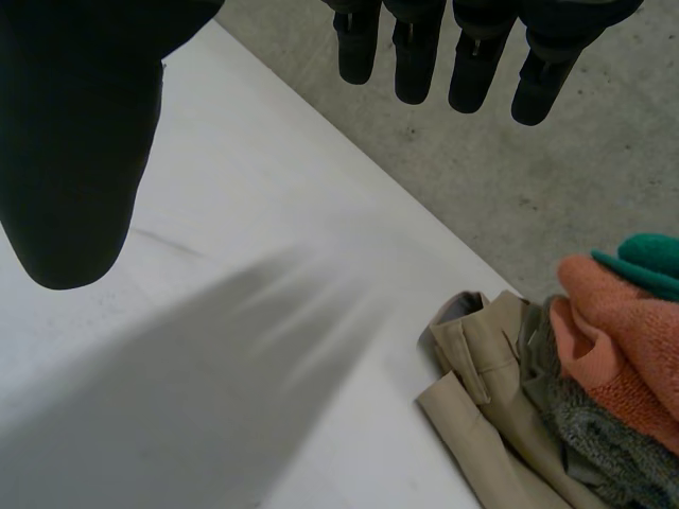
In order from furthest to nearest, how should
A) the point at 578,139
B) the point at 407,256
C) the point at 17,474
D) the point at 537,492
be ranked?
the point at 578,139 > the point at 407,256 > the point at 537,492 > the point at 17,474

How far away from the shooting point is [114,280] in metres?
0.195

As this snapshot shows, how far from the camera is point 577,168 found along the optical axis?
0.592 metres

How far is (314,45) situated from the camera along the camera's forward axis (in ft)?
2.264

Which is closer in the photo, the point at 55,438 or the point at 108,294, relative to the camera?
the point at 55,438

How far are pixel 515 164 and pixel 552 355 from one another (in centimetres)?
41.5

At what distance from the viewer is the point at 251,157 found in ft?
1.281

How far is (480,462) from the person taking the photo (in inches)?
9.32

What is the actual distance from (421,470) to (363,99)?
584mm

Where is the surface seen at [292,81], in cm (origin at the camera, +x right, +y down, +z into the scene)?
(-7.5, -29.4, 72.0)

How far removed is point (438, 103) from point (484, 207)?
175mm

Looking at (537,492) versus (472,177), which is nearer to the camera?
(537,492)

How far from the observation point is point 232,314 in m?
0.227

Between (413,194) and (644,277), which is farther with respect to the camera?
(413,194)

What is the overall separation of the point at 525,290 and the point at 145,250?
59.7cm

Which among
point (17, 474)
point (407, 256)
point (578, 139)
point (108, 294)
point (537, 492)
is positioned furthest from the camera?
point (578, 139)

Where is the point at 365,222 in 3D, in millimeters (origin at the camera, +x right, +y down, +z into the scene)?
(32, -31, 453)

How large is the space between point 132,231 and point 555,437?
273 mm

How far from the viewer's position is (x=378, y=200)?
21.42 inches

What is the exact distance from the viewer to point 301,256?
12.43 inches

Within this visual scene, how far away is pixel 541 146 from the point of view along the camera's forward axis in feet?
1.975

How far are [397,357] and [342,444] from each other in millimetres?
99

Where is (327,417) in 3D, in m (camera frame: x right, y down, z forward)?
(-0.004, 0.086, 0.215)
